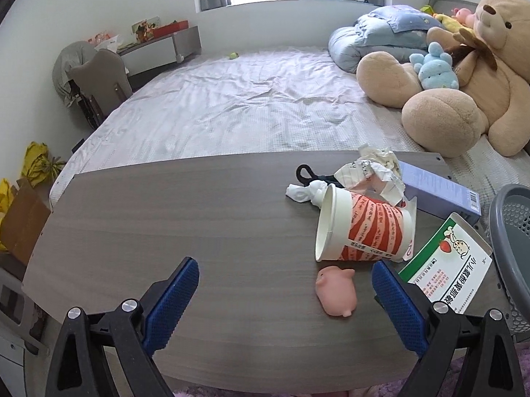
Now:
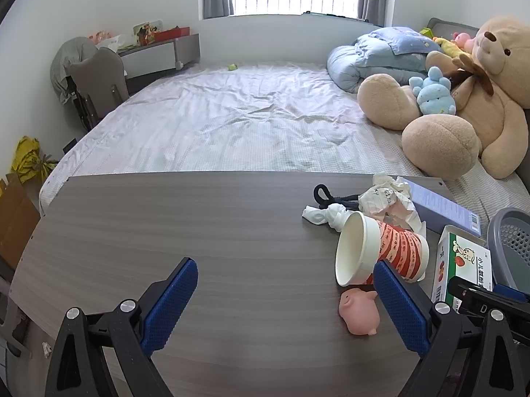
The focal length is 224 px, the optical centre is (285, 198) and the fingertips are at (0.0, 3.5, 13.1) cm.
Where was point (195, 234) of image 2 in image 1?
[190, 216]
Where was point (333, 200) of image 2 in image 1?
[316, 178]
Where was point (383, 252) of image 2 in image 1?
[356, 222]
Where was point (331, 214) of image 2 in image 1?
[311, 191]
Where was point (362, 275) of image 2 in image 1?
[334, 248]
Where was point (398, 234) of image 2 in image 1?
[375, 205]
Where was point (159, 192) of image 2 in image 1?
[157, 179]
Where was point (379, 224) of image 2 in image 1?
[352, 195]
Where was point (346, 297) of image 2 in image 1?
[321, 275]
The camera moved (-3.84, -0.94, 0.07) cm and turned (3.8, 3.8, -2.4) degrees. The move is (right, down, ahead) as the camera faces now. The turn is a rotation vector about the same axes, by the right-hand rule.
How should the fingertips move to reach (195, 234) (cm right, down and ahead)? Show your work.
Same point in image 1: (190, 216)
Lens distortion: too large to triangulate
Depth by eye ≈ 25.2 cm
Right of the camera ≈ -10.9 cm
Down from the camera ≈ 4.3 cm
Offset = (right, down, depth) - fingertips = (-10.9, 4.3, 25.2) - (0.0, 3.5, 13.1) = (-10.9, 0.8, 12.1) cm
Between the fingers? no
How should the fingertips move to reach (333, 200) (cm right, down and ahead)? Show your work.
Same point in image 1: (316, 178)
Lens distortion: small
Without the rotation = (316, 178) rotated by (-3.8, -3.8, 2.4) degrees = (301, 194)
Shift in x = 301 - 333 = -32 px
Pixels from centre = 301 - 285 = 16 px
Depth = (focal length * move right - pixels from centre * move ahead) / shift = (224 * (-3.84) - 16 * 0.07) / (-32) = (-860.16 - 1.12) / (-32) = -861.28 / (-32) = 26.9 cm
Right of the camera = (x - centre x) * depth / focal length = (333 - 285) * 26.9 / 224 = 5.8 cm
Down from the camera = (y - centre y) * depth / focal length = (200 - 198) * 26.9 / 224 = 0.2 cm
Offset = (right, down, depth) - fingertips = (5.8, 0.2, 26.9) - (0.0, 3.5, 13.1) = (5.8, -3.3, 13.8) cm
Between the fingers? no
